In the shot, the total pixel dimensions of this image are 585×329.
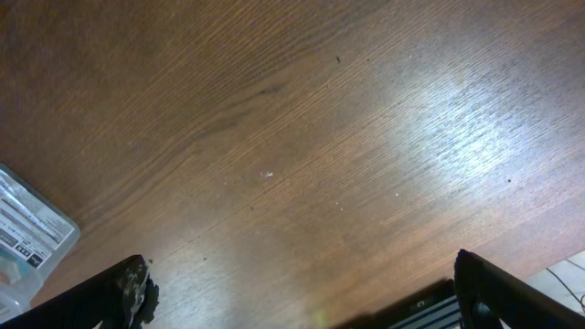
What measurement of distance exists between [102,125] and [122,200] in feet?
0.263

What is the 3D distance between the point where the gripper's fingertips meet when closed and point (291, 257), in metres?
0.258

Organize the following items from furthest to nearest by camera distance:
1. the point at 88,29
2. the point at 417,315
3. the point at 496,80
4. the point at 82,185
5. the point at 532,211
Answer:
the point at 417,315 → the point at 532,211 → the point at 82,185 → the point at 496,80 → the point at 88,29

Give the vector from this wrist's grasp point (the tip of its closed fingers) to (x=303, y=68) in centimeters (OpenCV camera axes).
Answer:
(1.1, -11.5, 15.3)

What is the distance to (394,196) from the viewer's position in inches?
12.22

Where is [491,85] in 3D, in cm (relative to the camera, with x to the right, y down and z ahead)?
(17.9, -7.0, 26.1)

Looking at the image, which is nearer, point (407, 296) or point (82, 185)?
point (82, 185)

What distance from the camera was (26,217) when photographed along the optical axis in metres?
0.262

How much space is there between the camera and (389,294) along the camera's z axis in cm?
37.8

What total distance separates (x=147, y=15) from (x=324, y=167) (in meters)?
0.196

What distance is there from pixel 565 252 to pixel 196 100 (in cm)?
45.6

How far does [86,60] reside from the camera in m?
0.239

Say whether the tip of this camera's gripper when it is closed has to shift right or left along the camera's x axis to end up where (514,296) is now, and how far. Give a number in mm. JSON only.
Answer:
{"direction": "right", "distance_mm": 53}

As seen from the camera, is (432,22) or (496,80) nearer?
(432,22)

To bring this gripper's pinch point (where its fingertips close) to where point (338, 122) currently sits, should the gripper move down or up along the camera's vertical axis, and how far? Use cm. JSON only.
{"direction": "up", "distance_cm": 7.3}

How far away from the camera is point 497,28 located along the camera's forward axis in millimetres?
241

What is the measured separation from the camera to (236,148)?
0.278 m

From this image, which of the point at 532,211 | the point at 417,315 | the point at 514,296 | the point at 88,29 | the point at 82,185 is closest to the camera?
the point at 514,296

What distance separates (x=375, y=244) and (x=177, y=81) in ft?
0.874

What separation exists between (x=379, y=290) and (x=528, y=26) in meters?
0.313

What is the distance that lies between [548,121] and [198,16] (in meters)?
0.329

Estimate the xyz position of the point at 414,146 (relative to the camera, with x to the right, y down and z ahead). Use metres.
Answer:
(0.120, -0.016, 0.285)

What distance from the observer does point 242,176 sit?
11.50 inches

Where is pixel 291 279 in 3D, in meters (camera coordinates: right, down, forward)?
(0.002, 0.140, 0.358)

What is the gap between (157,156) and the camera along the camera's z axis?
10.98 inches

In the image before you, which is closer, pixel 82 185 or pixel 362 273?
pixel 82 185

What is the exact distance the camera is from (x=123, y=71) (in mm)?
243
